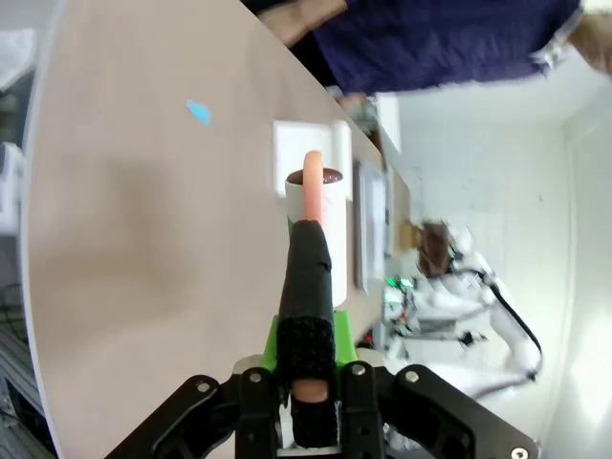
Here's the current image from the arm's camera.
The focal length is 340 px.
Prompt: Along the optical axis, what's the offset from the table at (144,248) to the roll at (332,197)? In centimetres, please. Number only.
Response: -5.4

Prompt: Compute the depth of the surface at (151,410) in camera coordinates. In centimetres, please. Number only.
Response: 26.6

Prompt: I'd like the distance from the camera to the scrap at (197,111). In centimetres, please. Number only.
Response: 32.3

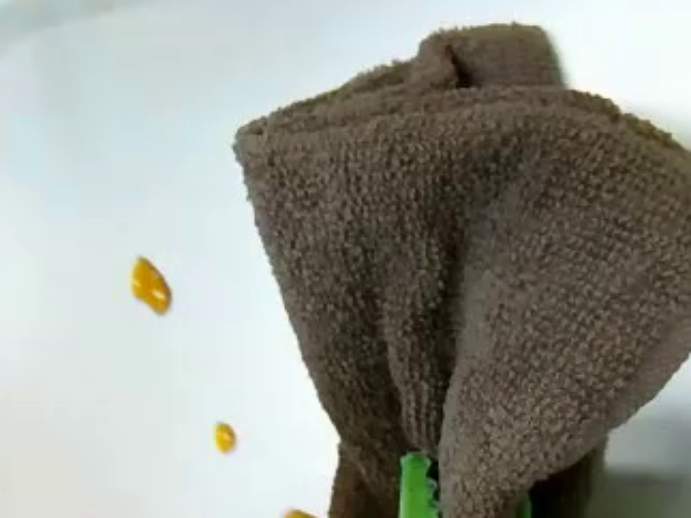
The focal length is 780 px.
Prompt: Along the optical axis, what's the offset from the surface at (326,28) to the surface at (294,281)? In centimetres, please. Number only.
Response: -4.4

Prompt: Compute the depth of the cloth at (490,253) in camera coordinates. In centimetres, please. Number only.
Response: 11.5

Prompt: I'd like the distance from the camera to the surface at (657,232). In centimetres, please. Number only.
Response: 10.1

